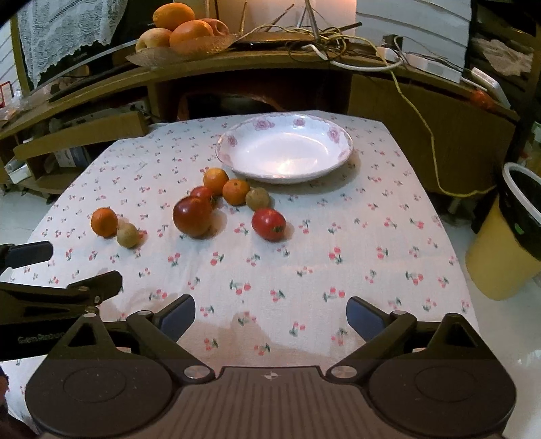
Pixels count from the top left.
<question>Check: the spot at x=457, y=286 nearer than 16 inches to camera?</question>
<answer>yes</answer>
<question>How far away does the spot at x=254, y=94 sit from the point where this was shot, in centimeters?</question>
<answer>That's 45.3 centimeters.</answer>
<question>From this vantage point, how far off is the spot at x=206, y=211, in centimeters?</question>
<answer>Looks like 23.8 centimeters.</answer>
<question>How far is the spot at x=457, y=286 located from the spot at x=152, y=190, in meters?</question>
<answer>That's roughly 0.379 meters.</answer>
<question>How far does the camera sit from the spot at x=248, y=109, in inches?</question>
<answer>I'd say 19.8 inches.</answer>
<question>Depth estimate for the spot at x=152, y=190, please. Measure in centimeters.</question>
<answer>Approximately 31.1 centimeters.</answer>
